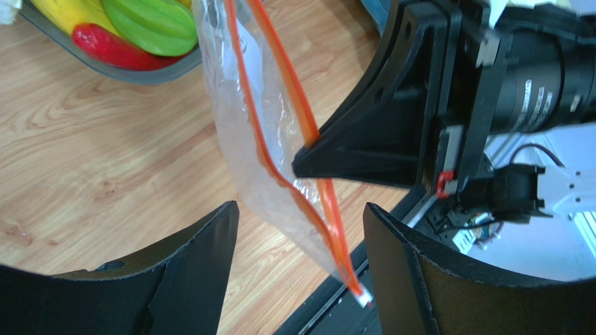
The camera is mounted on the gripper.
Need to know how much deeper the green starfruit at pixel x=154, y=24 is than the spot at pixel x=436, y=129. about 138 mm
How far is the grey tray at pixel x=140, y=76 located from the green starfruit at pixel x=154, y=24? about 52 mm
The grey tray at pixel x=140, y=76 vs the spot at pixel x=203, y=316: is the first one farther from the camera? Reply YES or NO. YES
